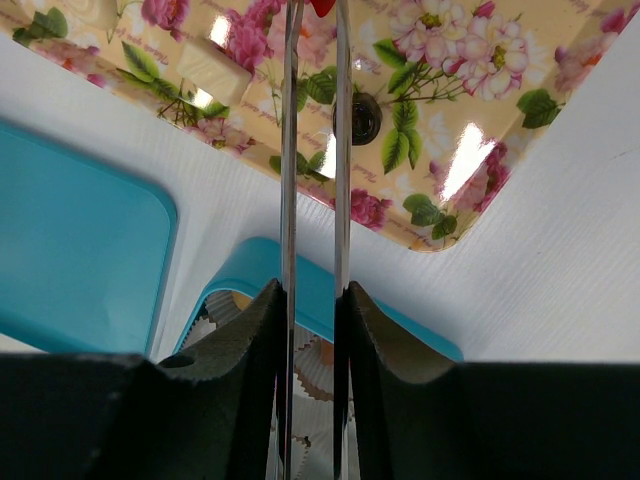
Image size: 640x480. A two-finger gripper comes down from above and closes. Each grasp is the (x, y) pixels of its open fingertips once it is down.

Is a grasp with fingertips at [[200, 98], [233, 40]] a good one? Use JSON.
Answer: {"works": true}

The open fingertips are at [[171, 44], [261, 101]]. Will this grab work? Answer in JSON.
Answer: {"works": true}

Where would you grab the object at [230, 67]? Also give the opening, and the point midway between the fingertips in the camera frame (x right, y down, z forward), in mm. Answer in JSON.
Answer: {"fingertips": [[200, 104], [235, 35]], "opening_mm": 43, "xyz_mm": [-57, -92, 214]}

